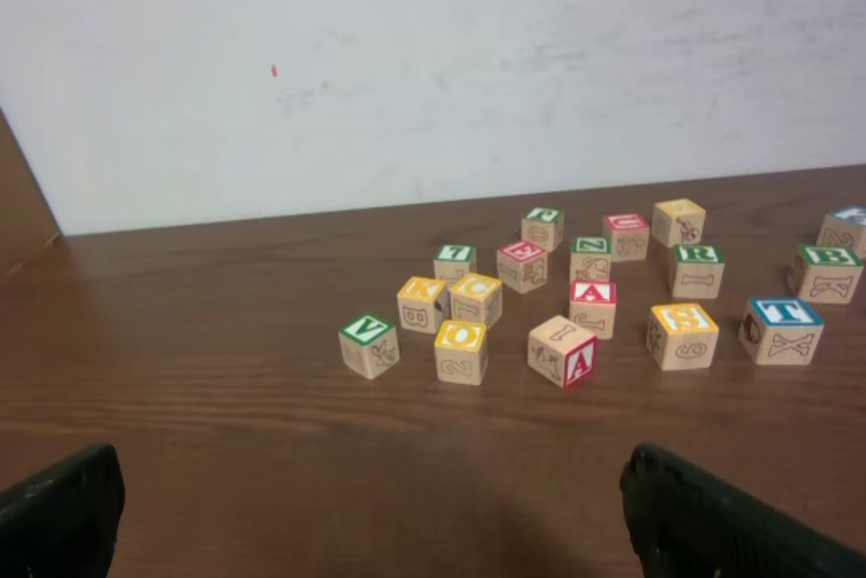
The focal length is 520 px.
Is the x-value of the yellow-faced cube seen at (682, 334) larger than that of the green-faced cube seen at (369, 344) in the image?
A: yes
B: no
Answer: A
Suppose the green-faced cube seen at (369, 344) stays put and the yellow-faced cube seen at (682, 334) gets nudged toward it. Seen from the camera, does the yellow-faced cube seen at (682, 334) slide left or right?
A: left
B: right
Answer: A
